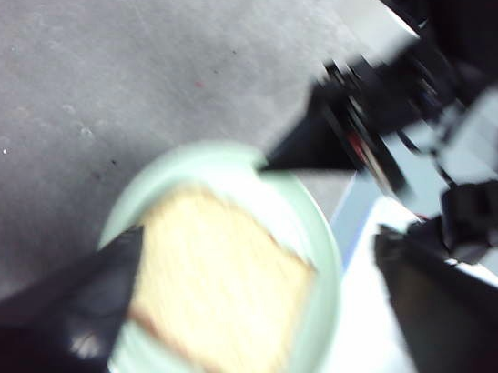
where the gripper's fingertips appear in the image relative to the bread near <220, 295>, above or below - Above.
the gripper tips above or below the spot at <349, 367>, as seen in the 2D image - Above.
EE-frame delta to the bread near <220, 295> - Left 2.0 cm, down 7.3 cm, forward 6.3 cm.
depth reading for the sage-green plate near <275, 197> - 29.9 cm.
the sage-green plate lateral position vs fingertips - Right 1.2 cm.
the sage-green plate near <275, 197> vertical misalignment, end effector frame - Down 6.2 cm.
